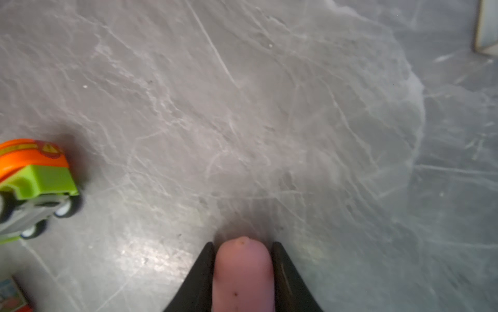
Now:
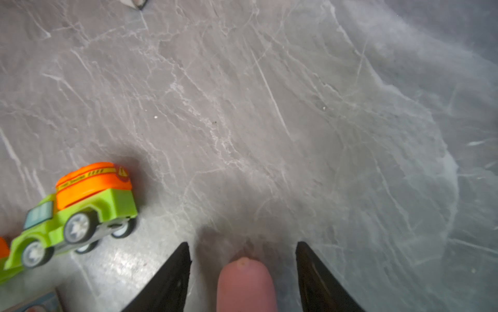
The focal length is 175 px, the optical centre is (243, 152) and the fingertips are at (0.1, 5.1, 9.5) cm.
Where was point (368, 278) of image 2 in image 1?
[331, 218]
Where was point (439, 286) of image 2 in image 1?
[405, 215]
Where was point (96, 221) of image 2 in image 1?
[12, 199]
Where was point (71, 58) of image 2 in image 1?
out of view
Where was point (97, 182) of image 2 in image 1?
[13, 160]
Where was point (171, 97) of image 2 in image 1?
[99, 61]
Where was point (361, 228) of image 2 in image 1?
[320, 169]
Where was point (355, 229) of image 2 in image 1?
[314, 171]
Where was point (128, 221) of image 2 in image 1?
[69, 198]
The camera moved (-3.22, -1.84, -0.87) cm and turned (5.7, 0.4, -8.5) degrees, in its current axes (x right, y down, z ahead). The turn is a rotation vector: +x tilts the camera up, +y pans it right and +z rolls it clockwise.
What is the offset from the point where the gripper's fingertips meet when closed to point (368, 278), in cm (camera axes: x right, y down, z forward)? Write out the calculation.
Same point in image 1: (331, 218)
Lens distortion: small
Without the rotation = (331, 218) rotated by (-5.7, -0.4, 8.5) degrees = (321, 251)
Parallax in x = 321 - 368 = -47 px
Pixels from centre = 321 - 243 = 78 px
Depth = (focal length * move right - pixels from centre * move ahead) / parallax = (175 * (-3.22) - 78 * (-0.87)) / (-47) = (-563.5 - (-67.86)) / (-47) = -495.64 / (-47) = 10.5 cm
Right of the camera ~ 7.5 cm
Down from the camera ~ 7.0 cm
From the fingertips = (right, down, depth) - fingertips = (7.5, 7.0, 10.5) - (0.1, 5.1, 9.5) = (7.4, 1.9, 1.0) cm
If I closed now, would that point be between the fingertips? no
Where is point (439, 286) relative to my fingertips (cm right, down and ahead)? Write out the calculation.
Same point in image 1: (405, 215)
Lens distortion: small
Without the rotation = (405, 215) rotated by (-5.7, -0.4, 8.5) degrees = (398, 260)
Parallax in x = 398 - 439 = -41 px
Pixels from centre = 398 - 243 = 155 px
Depth = (focal length * move right - pixels from centre * move ahead) / parallax = (175 * (-3.22) - 155 * (-0.87)) / (-41) = (-563.5 - (-134.85)) / (-41) = -428.65 / (-41) = 10.5 cm
Right of the camera ~ 11.8 cm
Down from the camera ~ 7.5 cm
From the fingertips = (right, down, depth) - fingertips = (11.8, 7.5, 10.5) - (0.1, 5.1, 9.5) = (11.7, 2.4, 1.0) cm
If I closed now, would that point be between the fingertips? no
